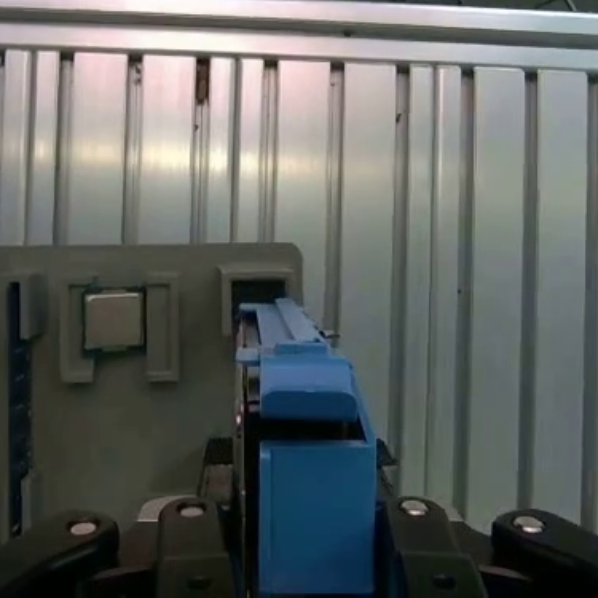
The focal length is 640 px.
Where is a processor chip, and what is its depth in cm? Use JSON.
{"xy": [112, 318], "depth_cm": 35.0}
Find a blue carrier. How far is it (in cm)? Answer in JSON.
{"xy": [305, 461], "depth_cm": 11.3}
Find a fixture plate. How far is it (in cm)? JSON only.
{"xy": [64, 472], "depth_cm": 35.5}
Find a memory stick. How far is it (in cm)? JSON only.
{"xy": [21, 389], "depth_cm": 34.9}
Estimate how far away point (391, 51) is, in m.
0.38
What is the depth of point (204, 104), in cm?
37.8
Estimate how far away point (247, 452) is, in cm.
12.0
